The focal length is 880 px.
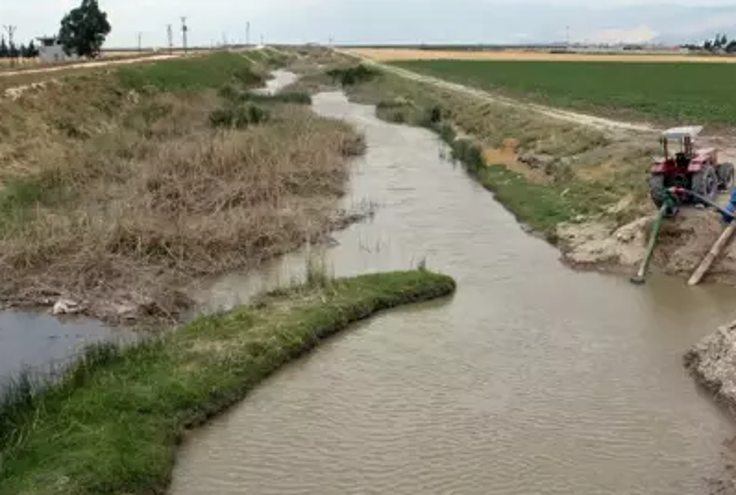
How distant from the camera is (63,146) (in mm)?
34328

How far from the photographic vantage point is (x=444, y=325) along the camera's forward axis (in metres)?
18.0

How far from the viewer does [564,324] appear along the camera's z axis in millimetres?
17836

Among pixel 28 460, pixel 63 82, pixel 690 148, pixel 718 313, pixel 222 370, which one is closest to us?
pixel 28 460

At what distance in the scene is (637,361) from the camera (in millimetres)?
15773

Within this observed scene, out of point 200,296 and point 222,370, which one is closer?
point 222,370

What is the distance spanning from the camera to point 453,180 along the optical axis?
35899 mm

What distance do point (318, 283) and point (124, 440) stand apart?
293 inches

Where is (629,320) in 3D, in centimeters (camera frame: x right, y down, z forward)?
(550, 154, 1805)

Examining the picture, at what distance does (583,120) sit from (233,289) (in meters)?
27.5

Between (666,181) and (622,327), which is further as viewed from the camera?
(666,181)

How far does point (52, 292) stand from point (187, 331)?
195 inches

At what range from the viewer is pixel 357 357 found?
53.7ft

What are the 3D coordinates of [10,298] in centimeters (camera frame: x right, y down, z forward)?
(-773, 111, 1972)

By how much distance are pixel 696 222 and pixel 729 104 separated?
34.4 m

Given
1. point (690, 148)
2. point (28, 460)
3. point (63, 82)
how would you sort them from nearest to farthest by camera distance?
point (28, 460)
point (690, 148)
point (63, 82)

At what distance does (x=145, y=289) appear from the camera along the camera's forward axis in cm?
1969

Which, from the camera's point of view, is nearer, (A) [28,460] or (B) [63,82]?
(A) [28,460]

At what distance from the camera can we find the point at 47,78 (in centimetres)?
4565

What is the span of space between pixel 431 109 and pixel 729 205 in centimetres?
3746

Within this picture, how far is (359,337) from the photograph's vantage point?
17.4 m

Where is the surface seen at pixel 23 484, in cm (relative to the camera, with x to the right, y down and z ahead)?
(-423, 293, 1118)

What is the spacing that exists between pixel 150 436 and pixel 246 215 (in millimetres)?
12665
